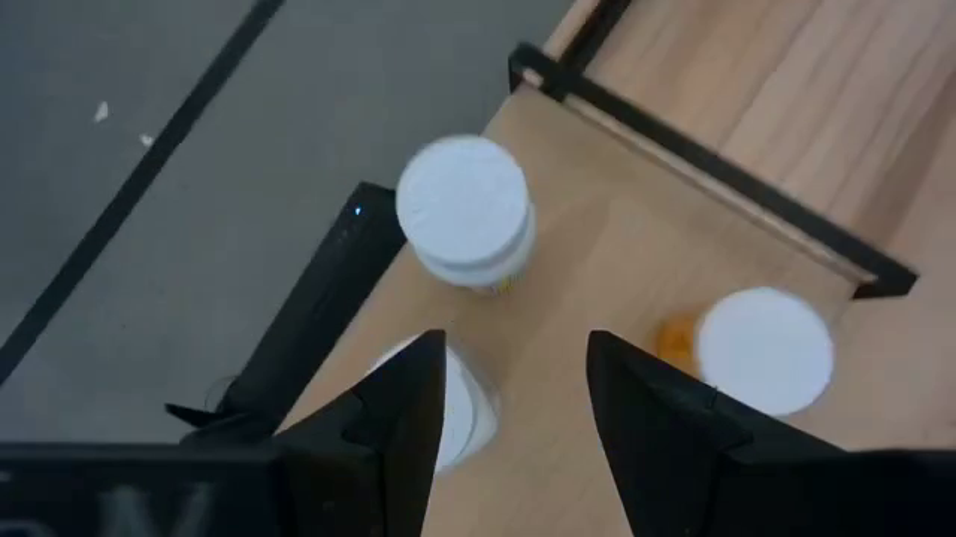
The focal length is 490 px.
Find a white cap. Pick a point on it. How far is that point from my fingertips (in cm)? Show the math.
Where the fingertips would meet: pixel (526, 357), depth: about 11.0 cm
White cap: pixel (765, 343), depth: about 16.8 cm
Ahead = object depth - fingertip depth = 16.8 - 11.0 = 5.8 cm
Right of the fingertips: about 8.9 cm
Down from the fingertips: about 0.6 cm
Total distance = sqrt(ahead^2 + right^2 + down^2) = sqrt(5.8^2 + 8.9^2 + 0.6^2) = 10.6 cm
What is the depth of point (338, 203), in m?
1.274
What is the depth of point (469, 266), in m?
0.161
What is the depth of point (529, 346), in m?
0.240
